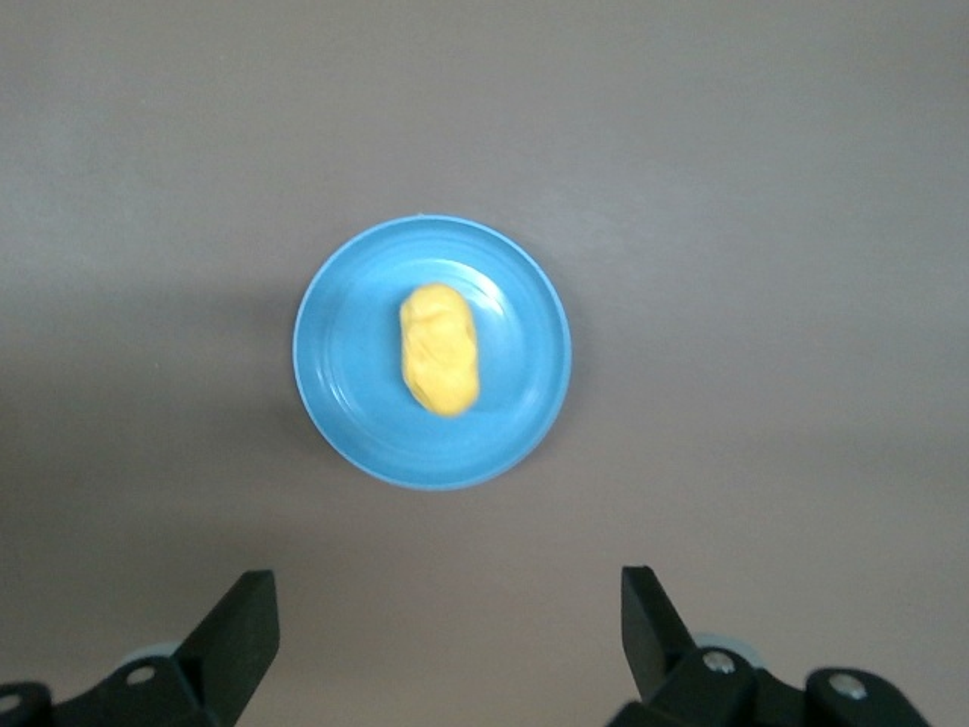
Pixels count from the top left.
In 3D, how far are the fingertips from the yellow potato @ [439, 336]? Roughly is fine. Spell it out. twenty-four centimetres
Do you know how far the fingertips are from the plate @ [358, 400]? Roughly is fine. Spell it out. twenty-nine centimetres
